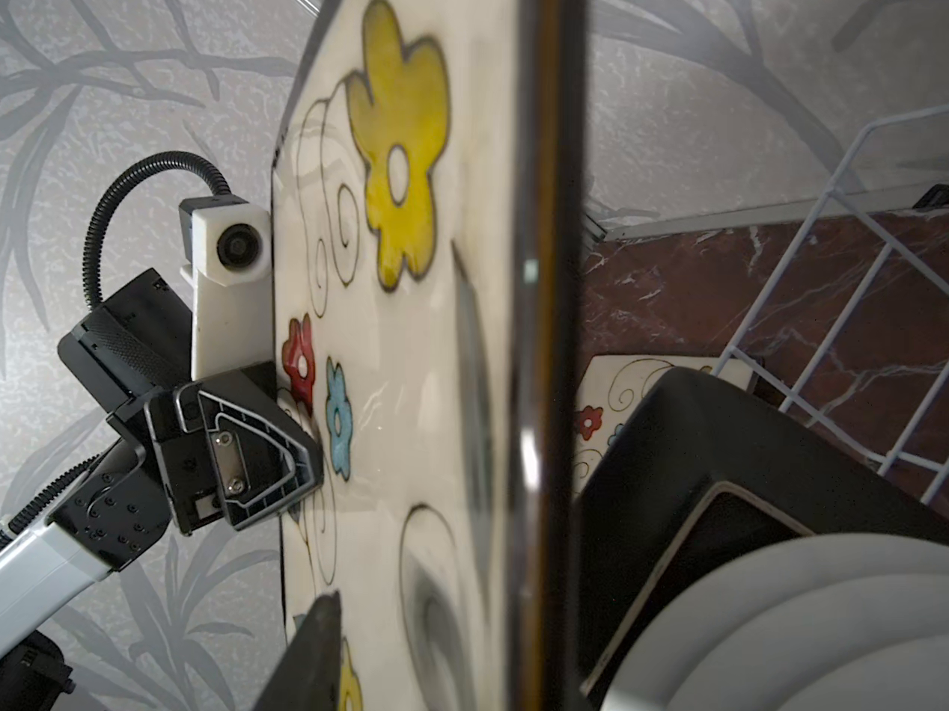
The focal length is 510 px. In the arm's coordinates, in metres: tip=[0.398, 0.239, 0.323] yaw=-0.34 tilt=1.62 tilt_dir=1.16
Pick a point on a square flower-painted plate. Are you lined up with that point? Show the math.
Square flower-painted plate: at (427, 158)
Where the gripper would land, going straight down: (431, 631)
Error right in the picture ≈ 0.062 m
Error up in the picture ≈ 0.005 m
Picture right, in the arm's axes = (cos(yaw), sin(yaw)) = (cos(-0.34), sin(-0.34)) = (0.943, -0.333)
Picture up, in the arm's axes = (-sin(yaw), cos(yaw)) = (0.333, 0.943)
Move = error right * picture right + error up * picture up = 0.062 * (0.943, -0.333) + 0.005 * (0.333, 0.943) = (0.060, -0.016) m
Target = tip + move = (0.398, 0.239) + (0.060, -0.016) = (0.458, 0.223) m
Distance to move = sqrt(0.060^2 + (-0.016)^2) = 0.062 m
Lined up (within 0.02 m)? 0.062 >= 0.02, so no
